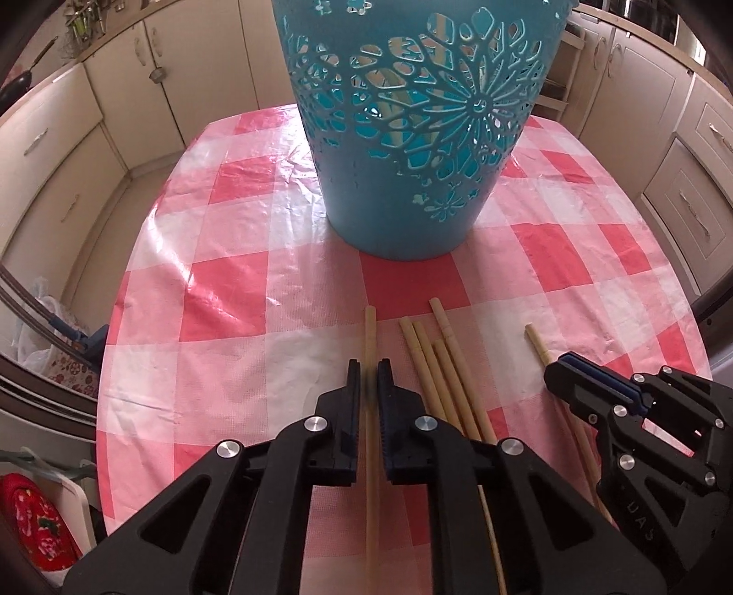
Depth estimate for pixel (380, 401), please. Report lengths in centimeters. 9.5
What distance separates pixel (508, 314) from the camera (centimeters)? 14.4
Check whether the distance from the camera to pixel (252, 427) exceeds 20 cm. Nope
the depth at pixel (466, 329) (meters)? 0.140
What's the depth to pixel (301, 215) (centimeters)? 18.1
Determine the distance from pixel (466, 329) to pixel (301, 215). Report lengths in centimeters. 12.6
